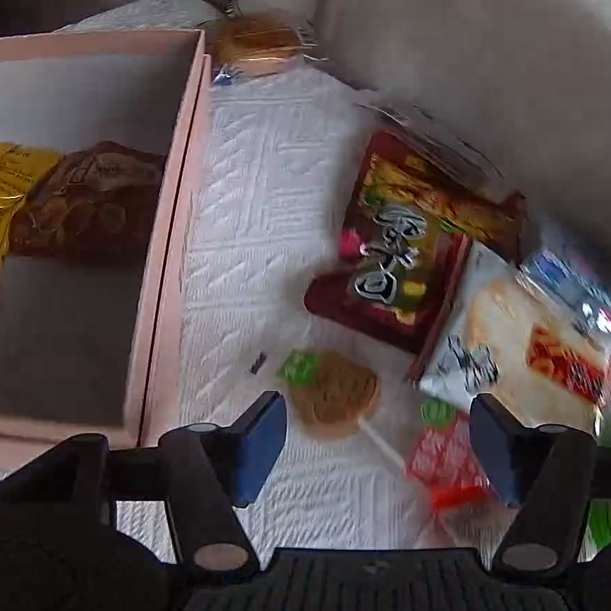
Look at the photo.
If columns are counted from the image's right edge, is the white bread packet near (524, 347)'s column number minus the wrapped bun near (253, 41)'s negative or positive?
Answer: negative
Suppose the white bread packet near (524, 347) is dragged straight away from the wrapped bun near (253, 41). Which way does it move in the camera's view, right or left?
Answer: right
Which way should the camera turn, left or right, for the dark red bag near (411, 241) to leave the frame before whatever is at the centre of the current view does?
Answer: left
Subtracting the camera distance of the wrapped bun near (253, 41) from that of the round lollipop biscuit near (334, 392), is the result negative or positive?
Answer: negative
